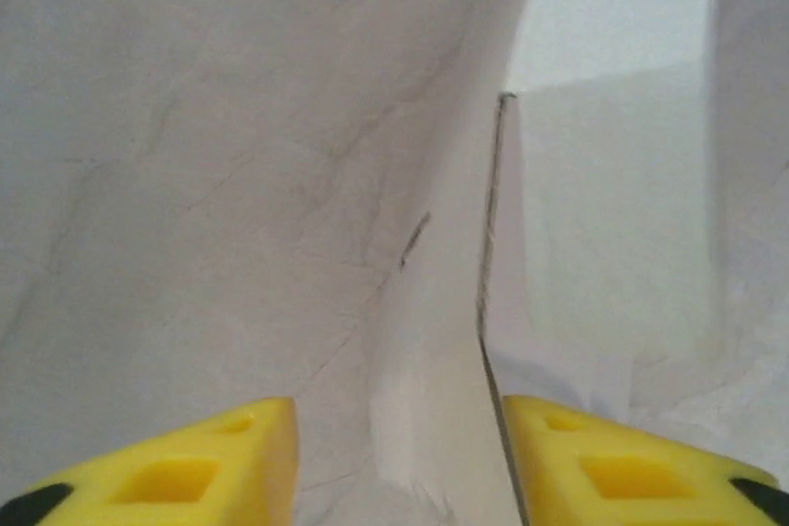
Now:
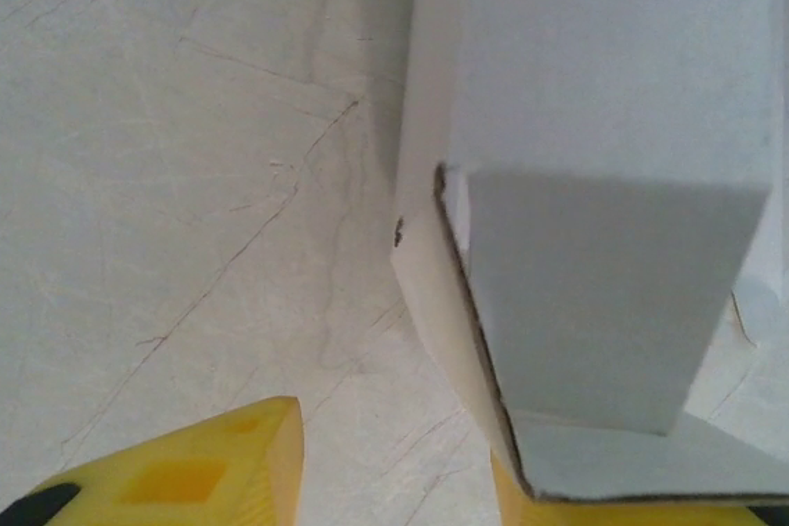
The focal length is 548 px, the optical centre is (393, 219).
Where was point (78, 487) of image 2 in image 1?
on the gripper
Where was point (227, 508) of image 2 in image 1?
on the gripper
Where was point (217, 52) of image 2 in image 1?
[313, 253]
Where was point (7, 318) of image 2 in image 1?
[205, 398]
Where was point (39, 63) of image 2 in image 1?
[226, 265]
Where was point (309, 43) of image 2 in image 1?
[364, 244]
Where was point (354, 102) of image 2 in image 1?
[390, 275]
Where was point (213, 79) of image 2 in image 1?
[311, 268]
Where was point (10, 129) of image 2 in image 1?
[211, 300]
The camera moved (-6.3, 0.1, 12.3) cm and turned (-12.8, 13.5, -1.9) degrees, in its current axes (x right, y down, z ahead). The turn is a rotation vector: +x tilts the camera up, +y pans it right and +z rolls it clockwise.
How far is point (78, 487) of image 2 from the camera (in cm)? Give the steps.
In image 1: it moves with the camera, so can't triangulate
Depth ~ 6.3 cm
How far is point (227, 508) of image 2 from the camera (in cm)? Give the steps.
In image 1: it moves with the camera, so can't triangulate
Depth ~ 5.9 cm
